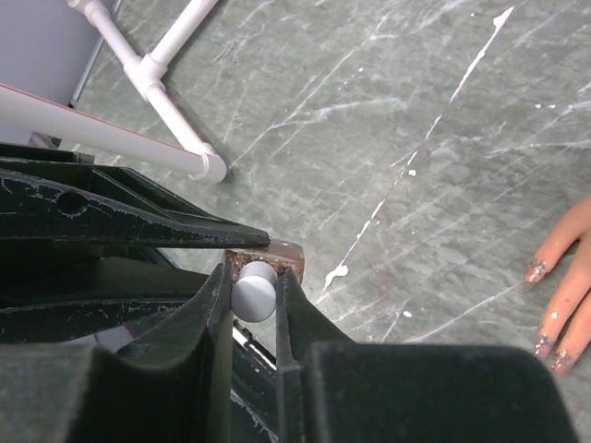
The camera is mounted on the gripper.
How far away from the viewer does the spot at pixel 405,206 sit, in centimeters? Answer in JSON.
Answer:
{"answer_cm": 41.6}
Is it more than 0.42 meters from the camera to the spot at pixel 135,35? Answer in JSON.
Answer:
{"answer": true}
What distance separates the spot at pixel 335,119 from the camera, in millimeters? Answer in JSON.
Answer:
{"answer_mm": 451}
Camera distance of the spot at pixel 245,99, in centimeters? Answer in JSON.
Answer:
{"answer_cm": 50.0}
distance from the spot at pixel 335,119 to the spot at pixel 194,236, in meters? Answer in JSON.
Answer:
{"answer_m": 0.333}
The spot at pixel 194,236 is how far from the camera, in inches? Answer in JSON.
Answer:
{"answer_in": 6.0}
